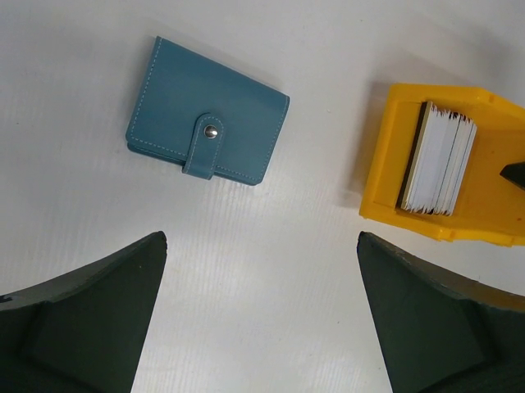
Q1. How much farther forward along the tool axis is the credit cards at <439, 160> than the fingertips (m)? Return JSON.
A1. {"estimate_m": 0.120}

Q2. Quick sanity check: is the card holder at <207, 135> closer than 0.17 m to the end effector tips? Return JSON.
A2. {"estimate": true}

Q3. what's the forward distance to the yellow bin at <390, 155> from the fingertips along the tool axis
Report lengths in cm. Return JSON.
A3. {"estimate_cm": 12.5}

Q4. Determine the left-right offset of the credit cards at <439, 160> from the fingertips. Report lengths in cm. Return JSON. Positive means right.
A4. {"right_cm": 15.2}

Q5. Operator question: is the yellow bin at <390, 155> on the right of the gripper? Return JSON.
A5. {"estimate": true}

